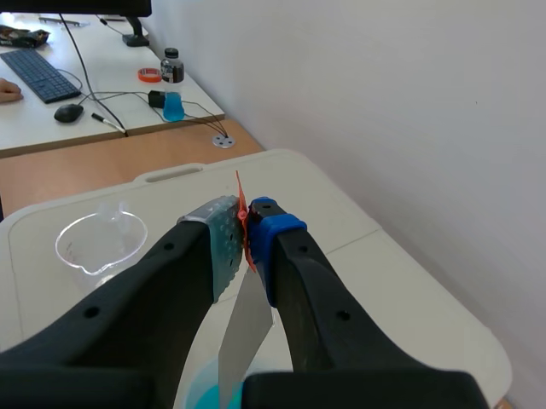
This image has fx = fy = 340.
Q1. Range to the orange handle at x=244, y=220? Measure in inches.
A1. About 5.0 inches

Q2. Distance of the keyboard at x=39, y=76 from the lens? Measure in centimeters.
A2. About 113.7 centimeters

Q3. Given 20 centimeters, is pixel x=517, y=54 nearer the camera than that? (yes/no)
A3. No

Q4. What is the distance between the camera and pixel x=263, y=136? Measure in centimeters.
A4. About 106.3 centimeters

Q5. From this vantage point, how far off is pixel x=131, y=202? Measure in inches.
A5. About 21.0 inches

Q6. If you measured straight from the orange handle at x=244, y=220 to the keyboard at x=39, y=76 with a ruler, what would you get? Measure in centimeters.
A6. About 137.0 centimeters

